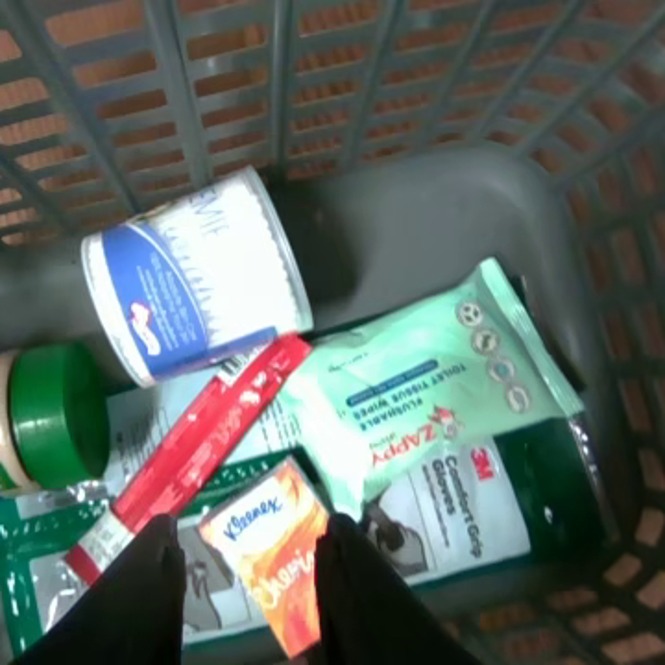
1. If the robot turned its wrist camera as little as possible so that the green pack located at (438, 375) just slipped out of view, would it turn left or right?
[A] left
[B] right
[A]
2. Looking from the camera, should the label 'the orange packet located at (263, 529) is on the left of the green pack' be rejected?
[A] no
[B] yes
[A]
